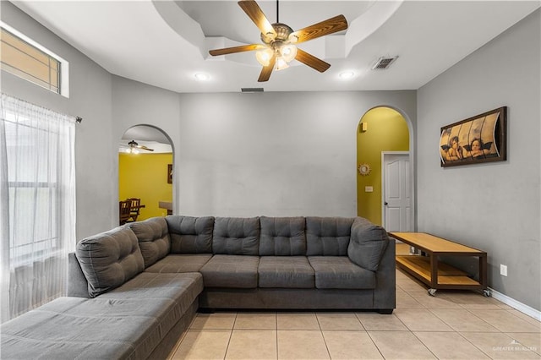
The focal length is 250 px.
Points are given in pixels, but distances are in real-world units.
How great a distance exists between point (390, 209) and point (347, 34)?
4.03m

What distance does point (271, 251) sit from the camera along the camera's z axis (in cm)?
306

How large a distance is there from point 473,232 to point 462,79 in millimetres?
2022

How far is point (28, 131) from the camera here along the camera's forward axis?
2400 mm

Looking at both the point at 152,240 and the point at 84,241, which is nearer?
the point at 84,241

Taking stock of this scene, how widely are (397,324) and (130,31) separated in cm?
402

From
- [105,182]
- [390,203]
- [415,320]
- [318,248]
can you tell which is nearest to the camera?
[415,320]

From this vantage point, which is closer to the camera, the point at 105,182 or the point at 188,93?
the point at 105,182

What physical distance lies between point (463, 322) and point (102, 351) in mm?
2965

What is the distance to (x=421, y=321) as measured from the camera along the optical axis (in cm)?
241

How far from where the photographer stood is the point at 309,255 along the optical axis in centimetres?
303

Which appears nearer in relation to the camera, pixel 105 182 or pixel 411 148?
pixel 105 182

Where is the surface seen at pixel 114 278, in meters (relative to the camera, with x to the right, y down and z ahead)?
(-1.27, 0.80, 2.05)

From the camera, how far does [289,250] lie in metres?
3.05

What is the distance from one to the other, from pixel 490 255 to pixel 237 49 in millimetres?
3616

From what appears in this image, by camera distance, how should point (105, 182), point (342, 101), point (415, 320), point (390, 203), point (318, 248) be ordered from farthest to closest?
point (390, 203) → point (342, 101) → point (105, 182) → point (318, 248) → point (415, 320)

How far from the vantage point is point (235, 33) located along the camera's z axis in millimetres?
3219

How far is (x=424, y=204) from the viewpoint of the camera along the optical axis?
4.19 meters

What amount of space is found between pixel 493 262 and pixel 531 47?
7.52ft

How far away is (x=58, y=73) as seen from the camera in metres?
2.94

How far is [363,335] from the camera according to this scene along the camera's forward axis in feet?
7.20

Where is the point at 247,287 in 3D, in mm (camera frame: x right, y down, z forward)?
(-232, 1075, 2498)

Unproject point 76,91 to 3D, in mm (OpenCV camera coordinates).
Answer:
(-2412, -1098, 3113)
